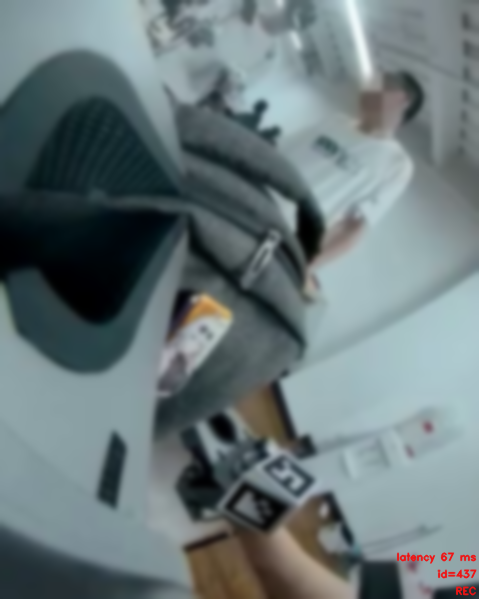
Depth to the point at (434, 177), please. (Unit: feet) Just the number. 6.8
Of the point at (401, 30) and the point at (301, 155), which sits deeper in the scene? point at (401, 30)
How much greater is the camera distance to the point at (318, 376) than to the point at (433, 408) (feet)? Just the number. 1.9
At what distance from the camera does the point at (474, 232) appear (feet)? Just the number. 5.9
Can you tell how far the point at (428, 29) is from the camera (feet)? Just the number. 2.5
